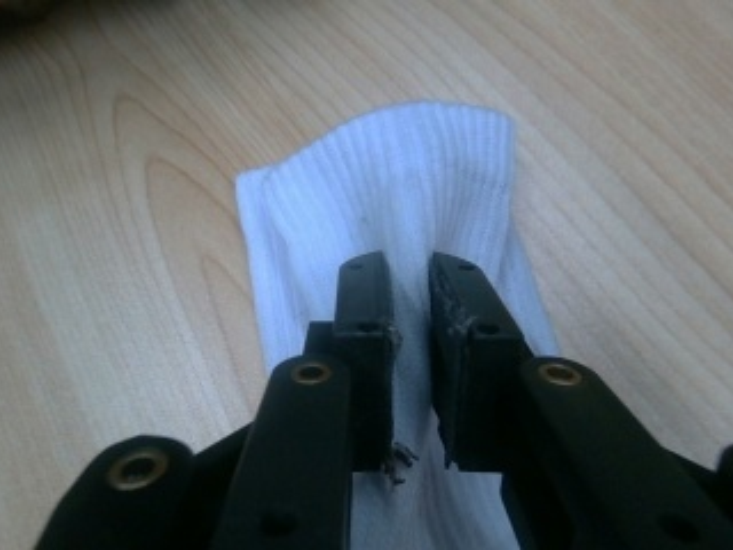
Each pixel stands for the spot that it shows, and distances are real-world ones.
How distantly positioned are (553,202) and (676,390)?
0.185 feet

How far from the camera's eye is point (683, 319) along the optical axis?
12.6 cm

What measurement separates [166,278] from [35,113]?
0.079 metres

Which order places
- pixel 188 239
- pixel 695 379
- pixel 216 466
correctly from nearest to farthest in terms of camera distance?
pixel 216 466 → pixel 695 379 → pixel 188 239

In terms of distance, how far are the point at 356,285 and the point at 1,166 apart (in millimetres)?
136

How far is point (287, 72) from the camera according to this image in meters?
0.160

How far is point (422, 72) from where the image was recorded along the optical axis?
157mm

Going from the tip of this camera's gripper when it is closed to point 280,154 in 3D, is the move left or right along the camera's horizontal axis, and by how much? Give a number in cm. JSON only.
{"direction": "left", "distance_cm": 3.2}

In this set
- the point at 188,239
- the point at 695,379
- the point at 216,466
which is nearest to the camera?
the point at 216,466

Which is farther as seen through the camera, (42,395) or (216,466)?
(42,395)

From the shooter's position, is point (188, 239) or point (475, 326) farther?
point (188, 239)

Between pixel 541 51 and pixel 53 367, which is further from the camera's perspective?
pixel 541 51

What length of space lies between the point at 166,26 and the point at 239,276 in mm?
99

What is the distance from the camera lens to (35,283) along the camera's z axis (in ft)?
0.459

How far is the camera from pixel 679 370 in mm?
122

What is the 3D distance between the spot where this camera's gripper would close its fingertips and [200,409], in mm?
57

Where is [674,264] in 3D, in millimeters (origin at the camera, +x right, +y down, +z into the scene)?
(81, -3, 131)

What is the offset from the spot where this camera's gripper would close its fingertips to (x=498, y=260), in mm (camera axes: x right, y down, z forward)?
(24, -10, 3)

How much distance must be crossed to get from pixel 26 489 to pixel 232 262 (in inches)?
2.99

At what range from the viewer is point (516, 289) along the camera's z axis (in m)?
0.121

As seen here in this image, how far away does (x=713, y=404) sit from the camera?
0.119 meters

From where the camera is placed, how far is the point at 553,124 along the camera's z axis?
0.485 feet

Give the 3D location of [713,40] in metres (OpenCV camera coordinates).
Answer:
(0.107, -0.072, 0.154)

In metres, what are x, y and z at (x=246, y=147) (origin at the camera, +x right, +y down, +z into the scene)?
(-0.037, -0.039, 0.151)

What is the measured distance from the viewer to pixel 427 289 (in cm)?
9.7

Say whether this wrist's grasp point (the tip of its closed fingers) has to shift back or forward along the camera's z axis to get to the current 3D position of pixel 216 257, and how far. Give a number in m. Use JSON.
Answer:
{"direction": "forward", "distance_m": 0.027}
